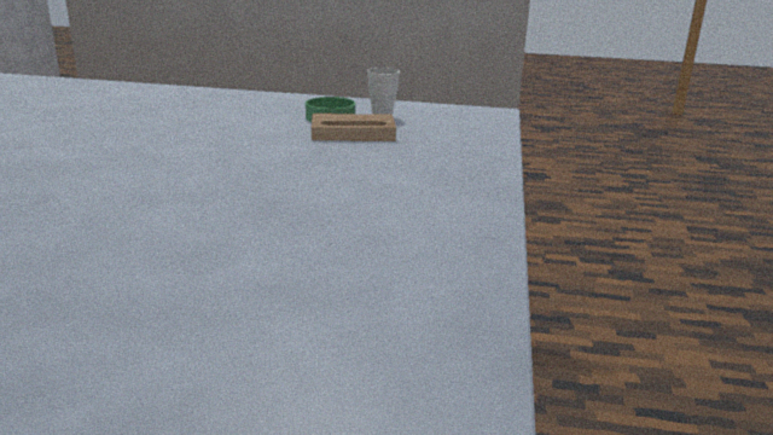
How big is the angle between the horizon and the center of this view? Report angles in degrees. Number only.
24

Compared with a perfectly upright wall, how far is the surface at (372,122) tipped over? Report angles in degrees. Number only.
89

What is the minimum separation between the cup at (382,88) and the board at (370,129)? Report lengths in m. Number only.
0.033

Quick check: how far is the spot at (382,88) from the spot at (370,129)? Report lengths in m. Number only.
0.102

